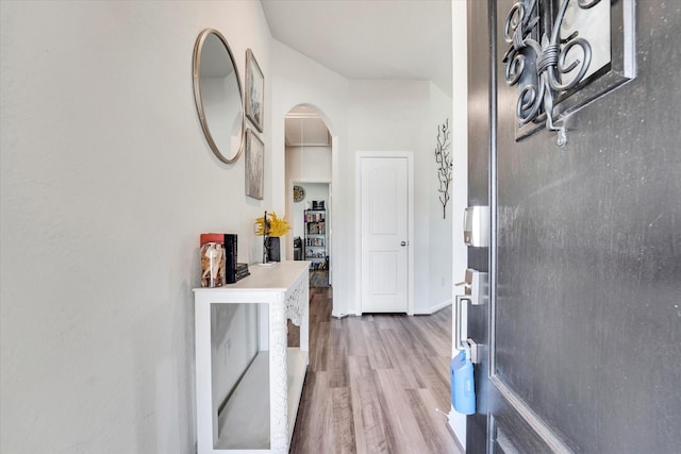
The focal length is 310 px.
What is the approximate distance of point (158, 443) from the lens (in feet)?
3.49

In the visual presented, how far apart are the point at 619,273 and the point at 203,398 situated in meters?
1.45

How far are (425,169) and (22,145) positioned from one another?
12.4ft

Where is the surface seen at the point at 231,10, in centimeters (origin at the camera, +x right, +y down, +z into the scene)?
(-65, -130, 184)

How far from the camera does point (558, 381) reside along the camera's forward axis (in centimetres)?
48

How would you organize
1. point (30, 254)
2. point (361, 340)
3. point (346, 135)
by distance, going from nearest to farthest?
point (30, 254) < point (361, 340) < point (346, 135)

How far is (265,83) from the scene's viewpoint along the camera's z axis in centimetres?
273

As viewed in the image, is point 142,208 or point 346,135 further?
point 346,135

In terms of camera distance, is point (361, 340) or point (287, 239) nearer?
point (361, 340)

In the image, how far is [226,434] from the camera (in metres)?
1.47

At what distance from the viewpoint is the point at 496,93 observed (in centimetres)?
67

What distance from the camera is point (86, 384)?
765mm

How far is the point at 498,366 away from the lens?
66 cm

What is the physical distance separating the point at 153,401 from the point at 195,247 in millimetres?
603

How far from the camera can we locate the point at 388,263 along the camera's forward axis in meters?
3.92

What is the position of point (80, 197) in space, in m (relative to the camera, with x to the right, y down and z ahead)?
(-0.64, -0.07, 0.76)

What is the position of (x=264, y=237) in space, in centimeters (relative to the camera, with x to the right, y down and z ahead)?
(-56, 8, 228)

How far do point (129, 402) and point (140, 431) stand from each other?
0.44 feet

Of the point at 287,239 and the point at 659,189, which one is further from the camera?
the point at 287,239

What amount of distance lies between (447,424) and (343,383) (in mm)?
748

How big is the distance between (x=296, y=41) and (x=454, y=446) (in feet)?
11.5

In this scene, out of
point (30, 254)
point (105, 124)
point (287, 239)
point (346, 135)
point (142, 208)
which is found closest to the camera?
point (30, 254)

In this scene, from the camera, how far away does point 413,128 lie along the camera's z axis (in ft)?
12.8
